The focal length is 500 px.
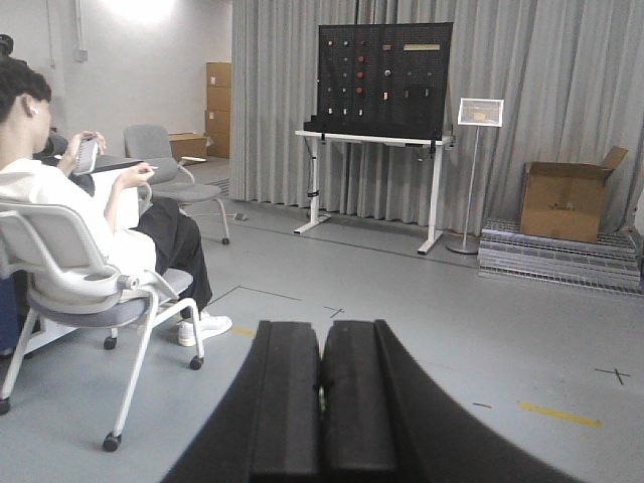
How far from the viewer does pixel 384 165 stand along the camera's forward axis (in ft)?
14.092

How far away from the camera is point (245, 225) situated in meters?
4.150

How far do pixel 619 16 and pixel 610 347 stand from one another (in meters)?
2.395

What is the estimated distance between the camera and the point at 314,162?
4113mm

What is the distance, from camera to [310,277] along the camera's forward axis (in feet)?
10.133

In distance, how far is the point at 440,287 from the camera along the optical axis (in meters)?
3.016

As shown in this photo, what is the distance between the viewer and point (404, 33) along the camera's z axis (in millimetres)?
3411

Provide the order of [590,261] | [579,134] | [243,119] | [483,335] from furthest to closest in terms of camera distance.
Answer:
[243,119] → [579,134] → [590,261] → [483,335]

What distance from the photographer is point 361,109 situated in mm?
3632

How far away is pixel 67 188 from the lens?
1396mm

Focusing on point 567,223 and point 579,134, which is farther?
point 579,134

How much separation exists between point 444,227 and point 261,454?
14.048 ft

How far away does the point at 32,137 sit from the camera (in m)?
1.467

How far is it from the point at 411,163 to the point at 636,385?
98.04 inches

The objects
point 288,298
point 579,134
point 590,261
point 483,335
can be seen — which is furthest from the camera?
point 579,134

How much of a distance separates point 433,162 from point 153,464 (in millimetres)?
3188

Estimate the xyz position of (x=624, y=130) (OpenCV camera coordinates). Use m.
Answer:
(2.156, -0.682, 3.583)

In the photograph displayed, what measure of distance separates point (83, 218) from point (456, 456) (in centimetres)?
147.5

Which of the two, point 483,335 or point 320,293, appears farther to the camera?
point 320,293

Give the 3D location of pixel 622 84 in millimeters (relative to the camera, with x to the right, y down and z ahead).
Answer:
(2111, -998, 3530)

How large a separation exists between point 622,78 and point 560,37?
51.4 centimetres

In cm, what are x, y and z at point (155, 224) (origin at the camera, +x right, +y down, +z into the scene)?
(-63.8, -0.3, 191.6)

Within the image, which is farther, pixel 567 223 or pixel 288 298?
pixel 567 223
